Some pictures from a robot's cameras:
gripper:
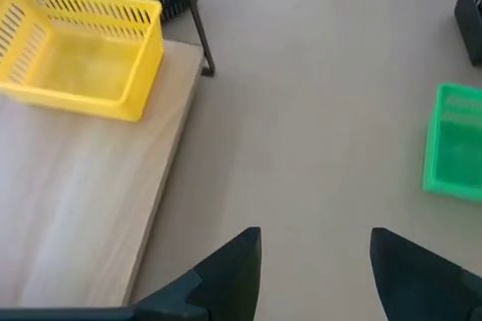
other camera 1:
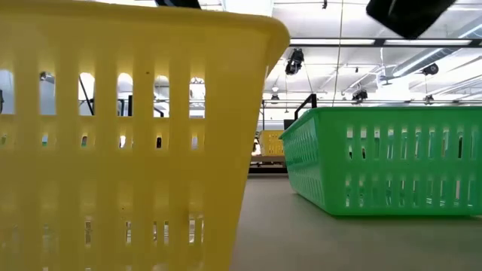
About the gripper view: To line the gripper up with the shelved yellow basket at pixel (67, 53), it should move 9.6 inches left and 2.7 inches up.
